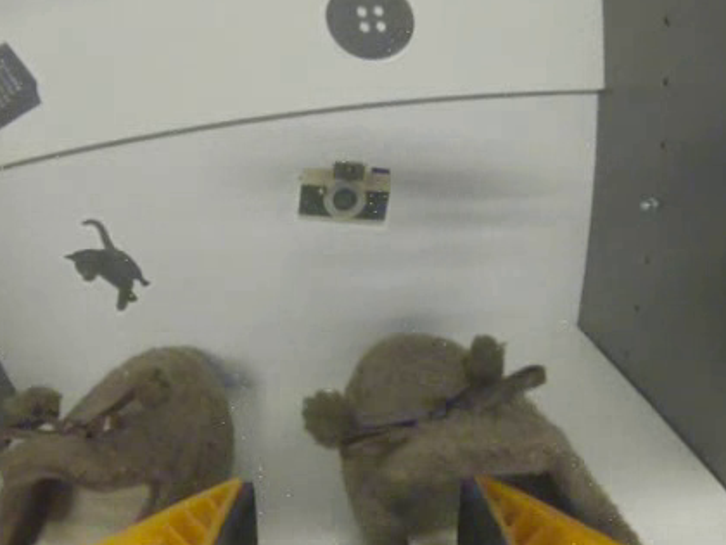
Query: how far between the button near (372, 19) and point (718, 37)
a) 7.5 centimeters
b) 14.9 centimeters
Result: b
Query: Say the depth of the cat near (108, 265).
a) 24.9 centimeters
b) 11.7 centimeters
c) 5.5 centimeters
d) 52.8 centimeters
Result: a
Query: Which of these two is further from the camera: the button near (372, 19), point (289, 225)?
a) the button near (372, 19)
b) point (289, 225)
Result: b
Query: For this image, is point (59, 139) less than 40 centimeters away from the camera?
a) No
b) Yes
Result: b
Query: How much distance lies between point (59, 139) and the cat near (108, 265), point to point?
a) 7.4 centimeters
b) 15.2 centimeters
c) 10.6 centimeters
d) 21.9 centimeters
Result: a
